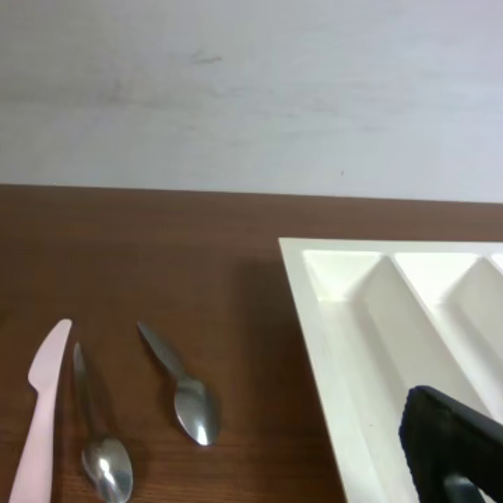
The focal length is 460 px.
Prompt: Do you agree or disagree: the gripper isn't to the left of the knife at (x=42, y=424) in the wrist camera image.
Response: agree

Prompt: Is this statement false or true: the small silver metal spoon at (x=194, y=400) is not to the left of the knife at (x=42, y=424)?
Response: true

